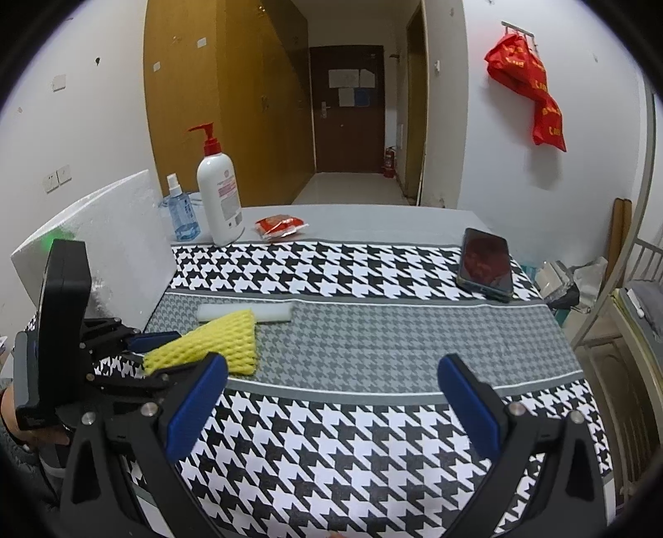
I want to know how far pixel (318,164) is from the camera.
3.59m.
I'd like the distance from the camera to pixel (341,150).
3.42m.
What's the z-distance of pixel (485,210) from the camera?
1.14m.
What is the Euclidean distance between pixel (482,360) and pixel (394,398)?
0.09m.
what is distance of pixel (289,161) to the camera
2.40m.
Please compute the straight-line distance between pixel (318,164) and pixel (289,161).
1.33m.
